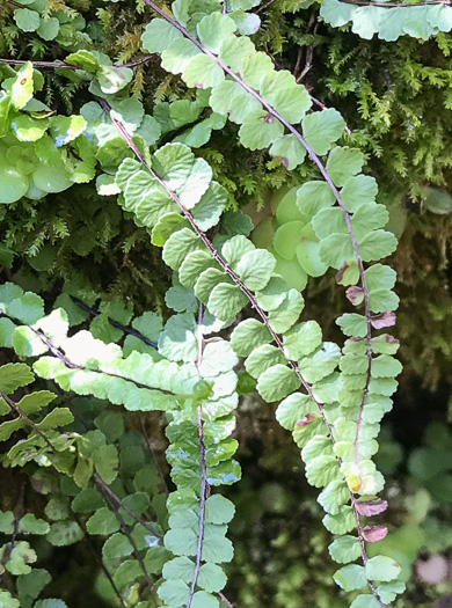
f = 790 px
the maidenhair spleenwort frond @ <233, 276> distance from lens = 12.3 centimeters
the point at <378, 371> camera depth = 12.5 centimeters
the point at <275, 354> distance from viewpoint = 12.4 centimeters
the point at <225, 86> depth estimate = 11.9 centimeters
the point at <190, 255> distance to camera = 12.1 centimeters
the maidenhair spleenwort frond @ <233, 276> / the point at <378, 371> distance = 2.7 centimeters
